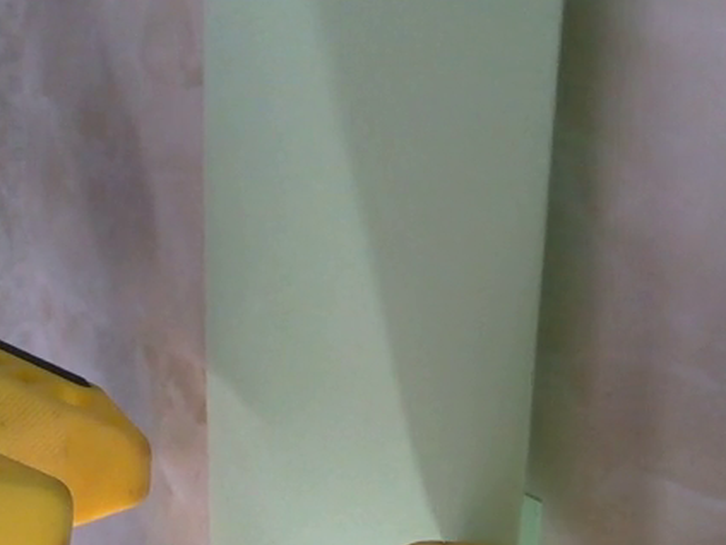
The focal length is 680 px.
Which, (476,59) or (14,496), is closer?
(476,59)

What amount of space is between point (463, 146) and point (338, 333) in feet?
0.142

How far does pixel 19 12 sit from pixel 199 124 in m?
0.147

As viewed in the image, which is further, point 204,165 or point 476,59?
point 204,165

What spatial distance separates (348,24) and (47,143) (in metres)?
0.172

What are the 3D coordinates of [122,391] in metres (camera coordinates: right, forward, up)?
(-0.073, 0.211, -0.036)

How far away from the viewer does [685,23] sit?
0.072 meters

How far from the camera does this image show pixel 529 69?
8.8 centimetres

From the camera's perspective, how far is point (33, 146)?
26.4cm

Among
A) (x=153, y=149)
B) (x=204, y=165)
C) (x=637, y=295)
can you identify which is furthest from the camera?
(x=153, y=149)

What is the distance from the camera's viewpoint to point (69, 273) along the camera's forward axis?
0.796 ft

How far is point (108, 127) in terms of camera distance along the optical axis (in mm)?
204

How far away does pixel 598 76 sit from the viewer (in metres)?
0.080

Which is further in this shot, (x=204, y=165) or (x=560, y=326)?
(x=204, y=165)

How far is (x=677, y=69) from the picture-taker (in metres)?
0.072

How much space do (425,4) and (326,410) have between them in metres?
0.072

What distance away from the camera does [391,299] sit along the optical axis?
11.2 centimetres

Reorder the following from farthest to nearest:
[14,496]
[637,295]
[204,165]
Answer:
1. [204,165]
2. [14,496]
3. [637,295]

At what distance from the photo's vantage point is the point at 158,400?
19.0 cm

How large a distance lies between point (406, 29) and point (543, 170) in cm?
3.5

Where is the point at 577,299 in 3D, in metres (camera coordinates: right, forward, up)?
(0.027, 0.083, -0.003)

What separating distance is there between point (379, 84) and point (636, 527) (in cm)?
7.6

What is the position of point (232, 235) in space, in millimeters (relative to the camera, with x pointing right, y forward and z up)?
(-28, 152, 8)
